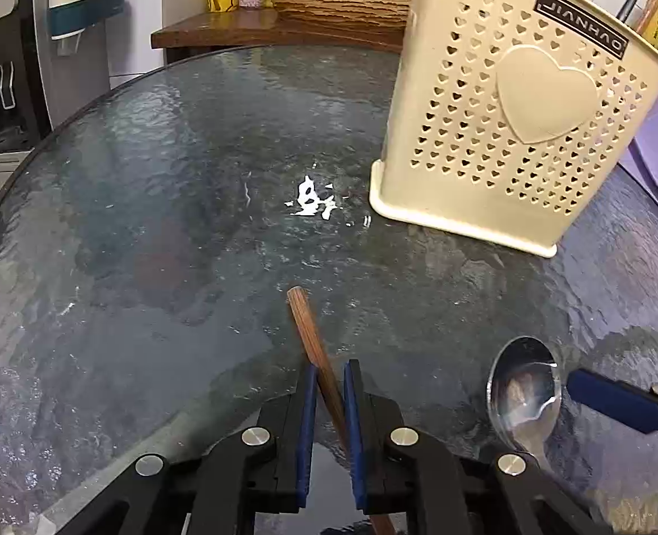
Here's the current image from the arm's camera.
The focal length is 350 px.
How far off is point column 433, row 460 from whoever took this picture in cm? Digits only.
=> 6.8
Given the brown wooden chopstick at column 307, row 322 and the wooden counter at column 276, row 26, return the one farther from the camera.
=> wooden counter
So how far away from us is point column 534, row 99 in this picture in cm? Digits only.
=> 12.9
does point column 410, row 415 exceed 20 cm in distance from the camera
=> Nope
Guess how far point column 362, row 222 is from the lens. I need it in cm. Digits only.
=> 19.9
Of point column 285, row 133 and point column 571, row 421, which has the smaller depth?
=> point column 571, row 421
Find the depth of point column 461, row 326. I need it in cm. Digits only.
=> 15.9
